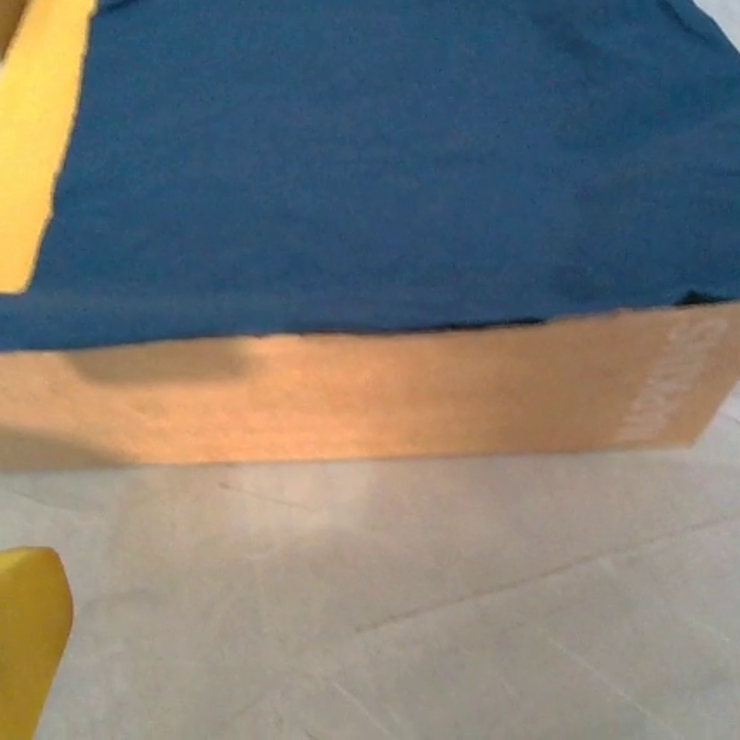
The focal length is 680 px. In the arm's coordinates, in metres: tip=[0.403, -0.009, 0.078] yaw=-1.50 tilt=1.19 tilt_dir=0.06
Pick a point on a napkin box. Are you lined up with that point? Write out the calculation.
Napkin box: pixel (377, 386)
Spot straight below the gripper: (397, 697)
Gap right in the image ~ -0.005 m
Gap up in the image ~ 0.048 m
Image right, in the arm's axes = (cos(yaw), sin(yaw)) = (cos(-1.50), sin(-1.50)) = (0.071, -0.997)
Image up, in the arm's axes = (-sin(yaw), cos(yaw)) = (0.997, 0.071)
Move = gap right * image right + gap up * image up = -0.005 * (0.071, -0.997) + 0.048 * (0.997, 0.071) = (0.048, 0.008) m
New position = tip + move = (0.403, -0.009) + (0.048, 0.008) = (0.451, -0.001) m
Distance to move = sqrt(0.048**2 + 0.008**2) = 0.049 m
Lined up (within 0.02 m)? 0.049 >= 0.02, so no
